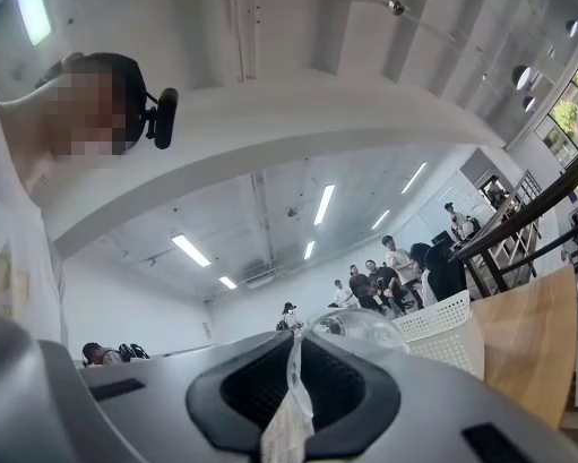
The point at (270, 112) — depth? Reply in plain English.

Close to 1.15 m.

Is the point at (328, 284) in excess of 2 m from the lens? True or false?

True.

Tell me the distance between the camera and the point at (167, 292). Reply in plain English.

It's 3.92 m away.

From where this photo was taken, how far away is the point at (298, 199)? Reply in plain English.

The depth is 4.16 m.

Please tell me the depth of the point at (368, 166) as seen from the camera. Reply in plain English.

I'd estimate 4.13 m.

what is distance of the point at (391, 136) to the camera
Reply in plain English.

Somewhere near 1.39 m.

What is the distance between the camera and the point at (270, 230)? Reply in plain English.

Maybe 4.56 m.

